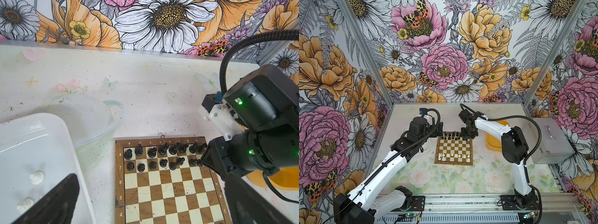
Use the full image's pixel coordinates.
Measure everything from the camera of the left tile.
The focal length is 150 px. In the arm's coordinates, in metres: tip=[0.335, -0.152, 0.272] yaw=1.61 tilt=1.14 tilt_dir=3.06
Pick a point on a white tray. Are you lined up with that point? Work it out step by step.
White tray: pixel (13, 135)
Spot straight below the gripper: (118, 209)
Error right in the picture ≈ -0.212 m
Error up in the picture ≈ 0.107 m
Picture right, in the arm's axes = (cos(yaw), sin(yaw)) = (cos(1.61), sin(1.61)) = (-0.039, 0.999)
Picture up, in the arm's axes = (-sin(yaw), cos(yaw)) = (-0.999, -0.039)
Move = error right × picture right + error up × picture up = -0.212 × (-0.039, 0.999) + 0.107 × (-0.999, -0.039) = (-0.099, -0.216) m
Goal = tip + move = (0.335, -0.152) + (-0.099, -0.216) = (0.236, -0.368) m
Distance to move = √((-0.099)² + (-0.216)²) = 0.238 m
Lined up (within 0.02 m)? 0.238 ≥ 0.02, so no
